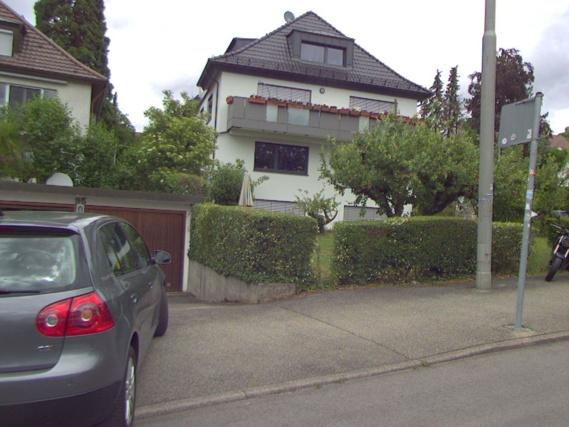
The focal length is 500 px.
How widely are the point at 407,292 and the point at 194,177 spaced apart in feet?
28.8

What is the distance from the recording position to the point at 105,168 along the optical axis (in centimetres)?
1877

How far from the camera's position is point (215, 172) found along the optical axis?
21.0 metres

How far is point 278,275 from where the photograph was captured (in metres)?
8.68

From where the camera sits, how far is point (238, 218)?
897 cm

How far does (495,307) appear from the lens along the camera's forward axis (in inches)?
283

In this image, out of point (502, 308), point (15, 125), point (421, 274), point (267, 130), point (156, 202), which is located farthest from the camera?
point (267, 130)

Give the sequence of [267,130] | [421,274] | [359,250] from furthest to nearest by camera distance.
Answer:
[267,130] → [421,274] → [359,250]

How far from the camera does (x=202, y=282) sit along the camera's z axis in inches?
449

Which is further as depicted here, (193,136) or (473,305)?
(193,136)

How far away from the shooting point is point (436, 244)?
9827mm

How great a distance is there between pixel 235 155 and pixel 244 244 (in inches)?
604

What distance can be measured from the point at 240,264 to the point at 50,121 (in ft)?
36.7

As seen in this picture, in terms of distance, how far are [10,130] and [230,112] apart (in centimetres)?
915

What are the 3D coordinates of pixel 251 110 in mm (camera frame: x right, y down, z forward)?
(-1489, -4540, 22864)

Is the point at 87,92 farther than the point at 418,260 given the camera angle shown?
Yes

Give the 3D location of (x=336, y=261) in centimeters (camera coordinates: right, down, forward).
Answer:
(97, 86, 932)

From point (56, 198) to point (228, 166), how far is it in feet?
31.9

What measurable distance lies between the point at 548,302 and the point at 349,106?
17.5 meters

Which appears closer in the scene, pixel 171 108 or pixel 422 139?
pixel 422 139

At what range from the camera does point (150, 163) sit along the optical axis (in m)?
18.4

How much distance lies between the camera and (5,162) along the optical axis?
626 inches

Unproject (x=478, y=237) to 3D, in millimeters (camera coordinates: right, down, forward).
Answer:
(3574, 432, 9144)
